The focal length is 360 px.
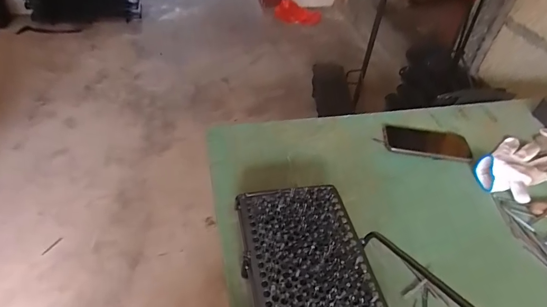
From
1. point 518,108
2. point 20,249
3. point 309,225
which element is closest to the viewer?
point 309,225

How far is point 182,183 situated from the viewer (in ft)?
4.37

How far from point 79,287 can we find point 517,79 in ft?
5.26

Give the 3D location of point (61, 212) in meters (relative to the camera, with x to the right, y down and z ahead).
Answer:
(-0.766, 0.215, 1.302)

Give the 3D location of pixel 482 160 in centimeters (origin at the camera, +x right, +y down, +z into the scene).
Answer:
(38.4, 1.2, 66.1)

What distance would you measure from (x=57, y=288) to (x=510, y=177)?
4.057ft

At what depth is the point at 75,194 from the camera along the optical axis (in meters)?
1.38

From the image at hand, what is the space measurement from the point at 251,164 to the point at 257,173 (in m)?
0.03

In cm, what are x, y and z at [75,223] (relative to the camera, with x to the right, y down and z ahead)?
(-69.6, 24.8, 127.0)

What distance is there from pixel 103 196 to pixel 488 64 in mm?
1542

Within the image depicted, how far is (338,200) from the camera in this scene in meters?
0.51

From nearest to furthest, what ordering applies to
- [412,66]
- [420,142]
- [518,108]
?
[420,142], [518,108], [412,66]

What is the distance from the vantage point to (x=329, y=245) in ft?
1.47

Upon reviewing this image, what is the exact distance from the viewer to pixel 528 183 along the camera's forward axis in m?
0.65

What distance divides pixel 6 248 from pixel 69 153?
0.43m

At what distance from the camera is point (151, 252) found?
118.6 centimetres

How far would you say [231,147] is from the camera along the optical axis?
0.67 metres

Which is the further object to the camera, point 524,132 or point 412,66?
point 412,66

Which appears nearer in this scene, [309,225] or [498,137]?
[309,225]

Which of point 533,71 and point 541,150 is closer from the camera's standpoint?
point 541,150

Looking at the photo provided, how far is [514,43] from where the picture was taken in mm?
1283

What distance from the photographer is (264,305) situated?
1.297 ft

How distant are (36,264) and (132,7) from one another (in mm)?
1816
